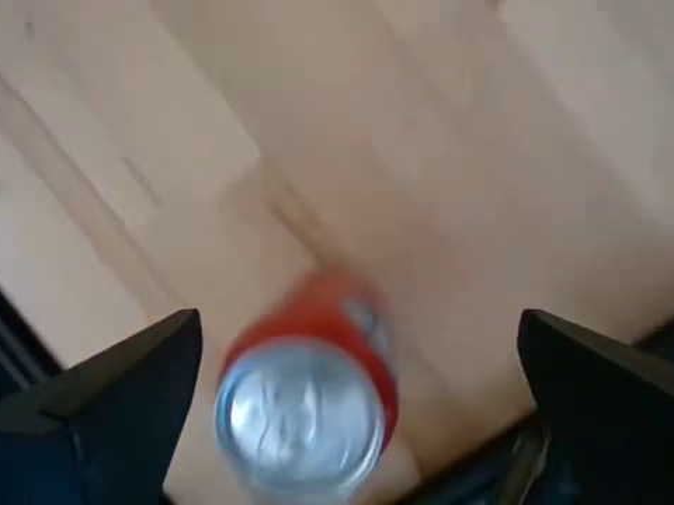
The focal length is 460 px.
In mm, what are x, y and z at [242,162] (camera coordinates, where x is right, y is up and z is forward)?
(-57, 55, 274)

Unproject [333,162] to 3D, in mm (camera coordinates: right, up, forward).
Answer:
(-2, 52, 265)

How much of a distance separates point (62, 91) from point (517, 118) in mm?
281

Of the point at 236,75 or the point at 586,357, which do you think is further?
the point at 236,75

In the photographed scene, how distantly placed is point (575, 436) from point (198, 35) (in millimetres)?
278

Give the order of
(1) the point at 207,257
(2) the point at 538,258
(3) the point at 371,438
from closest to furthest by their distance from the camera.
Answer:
1. (3) the point at 371,438
2. (2) the point at 538,258
3. (1) the point at 207,257

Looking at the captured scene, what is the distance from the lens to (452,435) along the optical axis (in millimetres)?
266

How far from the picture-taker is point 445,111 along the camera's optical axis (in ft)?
0.83

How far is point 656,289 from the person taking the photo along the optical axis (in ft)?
0.79

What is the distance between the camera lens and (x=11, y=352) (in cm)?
30.1

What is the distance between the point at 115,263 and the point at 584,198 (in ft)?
0.93

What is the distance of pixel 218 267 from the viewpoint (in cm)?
28.3

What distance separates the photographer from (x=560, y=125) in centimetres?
24.3

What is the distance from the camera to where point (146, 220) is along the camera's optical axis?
28.9 cm

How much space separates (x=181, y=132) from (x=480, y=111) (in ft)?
0.58

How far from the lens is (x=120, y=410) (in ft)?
0.23

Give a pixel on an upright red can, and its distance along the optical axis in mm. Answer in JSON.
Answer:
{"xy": [309, 393], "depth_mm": 149}
